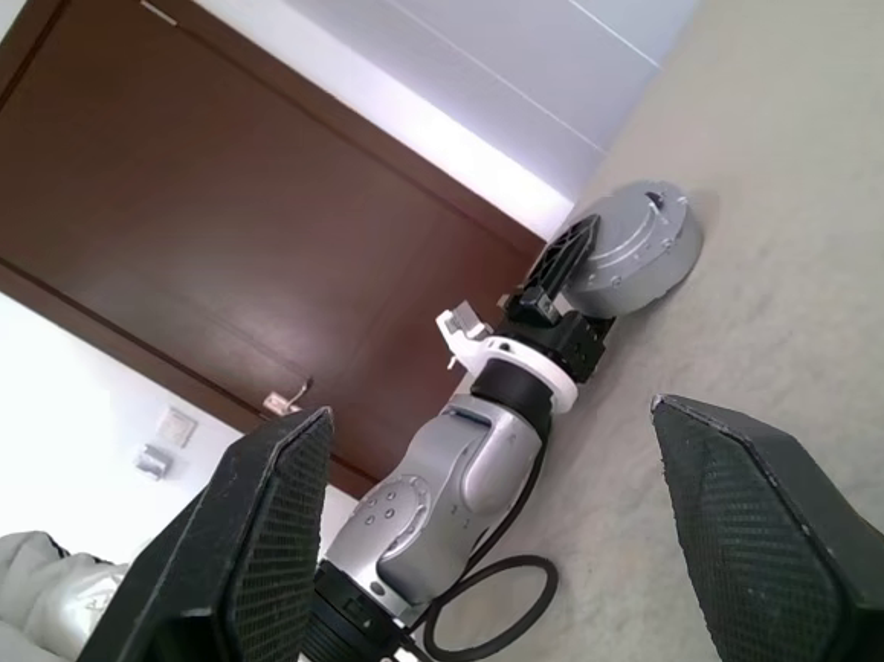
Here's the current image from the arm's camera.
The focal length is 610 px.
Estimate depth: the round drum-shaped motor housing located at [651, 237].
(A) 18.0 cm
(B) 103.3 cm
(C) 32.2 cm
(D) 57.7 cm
(C)
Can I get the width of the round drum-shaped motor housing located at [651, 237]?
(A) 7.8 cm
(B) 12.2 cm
(A)
